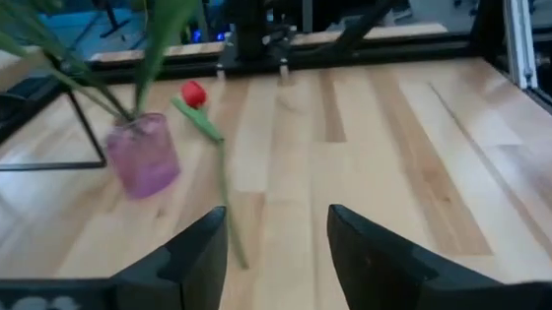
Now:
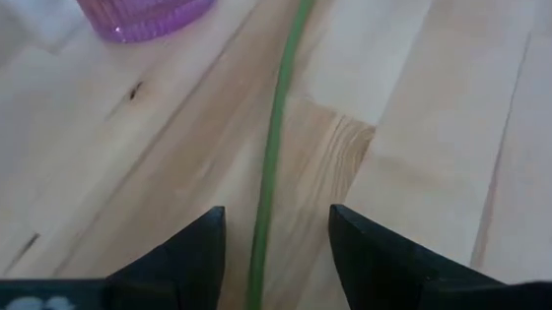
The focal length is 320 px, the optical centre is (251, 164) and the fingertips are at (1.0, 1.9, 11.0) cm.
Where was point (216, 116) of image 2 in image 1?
[199, 210]
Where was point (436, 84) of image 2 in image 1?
[282, 170]
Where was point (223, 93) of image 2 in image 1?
[198, 201]
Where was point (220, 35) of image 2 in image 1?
[187, 182]
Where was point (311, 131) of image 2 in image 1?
[241, 202]
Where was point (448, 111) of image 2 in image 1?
[289, 178]
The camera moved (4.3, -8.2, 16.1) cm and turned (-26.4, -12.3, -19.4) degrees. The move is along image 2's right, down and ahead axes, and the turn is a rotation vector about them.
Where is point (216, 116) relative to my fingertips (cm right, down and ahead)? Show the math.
In image 1: (199, 210)
Lens distortion: small
Without the rotation = (199, 210) rotated by (26.4, 12.3, 19.4) degrees = (280, 52)
Disparity in x = 280 - 216 = 64 px
Pixels from centre = 280 - 251 = 29 px
Depth = (focal length * move right - pixels from centre * move ahead) / disparity = (320 * 4.3 - 29 * 16.1) / 64 = (1376 - 466.9) / 64 = 909.1 / 64 = 14.2 cm
Right of the camera = (x - centre x) * depth / focal length = (216 - 251) * 14.2 / 320 = -1.6 cm
Down from the camera = (y - centre y) * depth / focal length = (116 - 164) * 14.2 / 320 = -2.1 cm
Offset = (right, down, depth) - fingertips = (-1.6, -2.1, 14.2) - (1.0, 1.9, 11.0) = (-2.6, -4.0, 3.2) cm
Would closing now pinch that exact spot? no
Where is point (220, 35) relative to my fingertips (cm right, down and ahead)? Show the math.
In image 1: (187, 182)
Lens distortion: small
Without the rotation = (187, 182) rotated by (26.4, 12.3, 19.4) degrees = (278, 18)
Disparity in x = 278 - 220 = 58 px
Pixels from centre = 278 - 251 = 27 px
Depth = (focal length * move right - pixels from centre * move ahead) / disparity = (320 * 4.3 - 27 * 16.1) / 58 = (1376 - 434.7) / 58 = 941.3 / 58 = 16.2 cm
Right of the camera = (x - centre x) * depth / focal length = (220 - 251) * 16.2 / 320 = -1.6 cm
Down from the camera = (y - centre y) * depth / focal length = (35 - 164) * 16.2 / 320 = -6.5 cm
Offset = (right, down, depth) - fingertips = (-1.6, -6.5, 16.2) - (1.0, 1.9, 11.0) = (-2.6, -8.4, 5.2) cm
Would closing now pinch that exact spot? no
